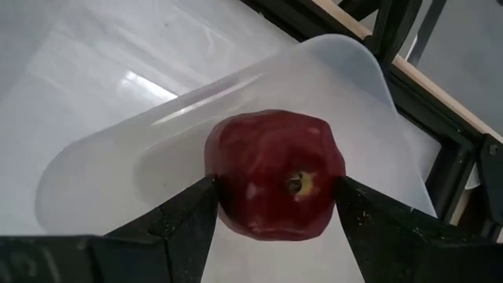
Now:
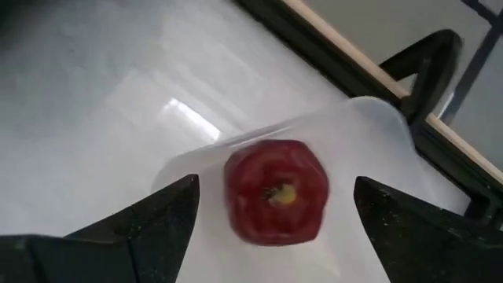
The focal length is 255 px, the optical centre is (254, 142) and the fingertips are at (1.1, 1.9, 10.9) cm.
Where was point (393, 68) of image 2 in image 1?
[354, 7]
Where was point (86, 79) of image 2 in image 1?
out of view
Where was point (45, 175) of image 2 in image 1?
out of view
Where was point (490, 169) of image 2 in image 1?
[461, 110]
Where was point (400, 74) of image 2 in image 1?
[362, 13]
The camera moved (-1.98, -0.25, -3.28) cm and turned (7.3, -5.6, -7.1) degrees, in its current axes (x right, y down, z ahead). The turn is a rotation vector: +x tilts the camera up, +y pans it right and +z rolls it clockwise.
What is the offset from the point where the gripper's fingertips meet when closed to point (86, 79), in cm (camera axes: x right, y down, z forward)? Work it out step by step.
In image 1: out of view, so can't triangulate
Depth ≈ 20.3 cm
Right of the camera ≈ -13.6 cm
Down from the camera ≈ -5.1 cm
From the fingertips = (right, down, depth) − fingertips = (-13.6, -5.1, 20.3) − (1.1, 1.9, 10.9) = (-14.7, -7.0, 9.4) cm
Between the fingers? no
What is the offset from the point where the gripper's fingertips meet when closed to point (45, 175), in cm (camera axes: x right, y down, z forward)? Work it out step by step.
In image 1: out of view, so can't triangulate
Depth ≈ 18.9 cm
Right of the camera ≈ -15.7 cm
Down from the camera ≈ 2.5 cm
From the fingertips = (right, down, depth) − fingertips = (-15.7, 2.5, 18.9) − (1.1, 1.9, 10.9) = (-16.8, 0.6, 8.0) cm
Between the fingers? no
